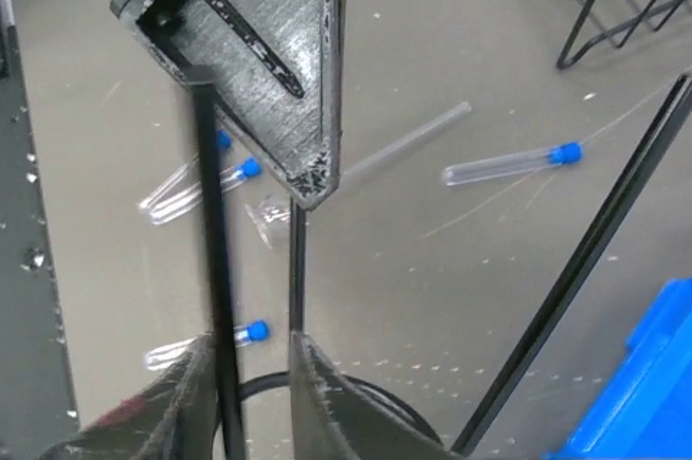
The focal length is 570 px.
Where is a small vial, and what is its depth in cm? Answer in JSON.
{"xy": [521, 163], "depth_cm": 37.9}
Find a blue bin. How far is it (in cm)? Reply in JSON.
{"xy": [665, 426], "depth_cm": 32.9}
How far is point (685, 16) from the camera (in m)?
0.381
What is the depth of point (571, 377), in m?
0.347
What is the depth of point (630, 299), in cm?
35.0
